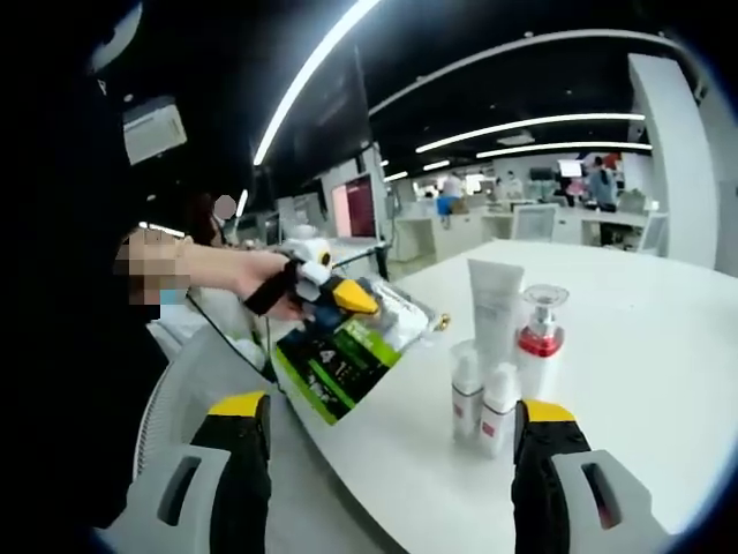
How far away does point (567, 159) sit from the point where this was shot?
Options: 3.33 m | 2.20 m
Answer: 3.33 m
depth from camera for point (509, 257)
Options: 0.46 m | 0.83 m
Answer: 0.83 m
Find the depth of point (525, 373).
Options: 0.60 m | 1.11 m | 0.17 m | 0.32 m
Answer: 0.17 m
